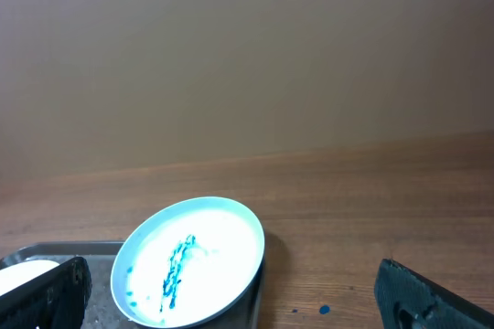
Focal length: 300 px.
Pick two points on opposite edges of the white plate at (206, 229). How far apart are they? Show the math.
Real size ≈ 18.0 cm
Edges: (120, 308), (256, 217)
Size in the image = √((256 - 120)² + (308 - 217)²) = 164 px
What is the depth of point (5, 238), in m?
0.534
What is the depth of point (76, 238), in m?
0.485
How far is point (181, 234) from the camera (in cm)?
39.8
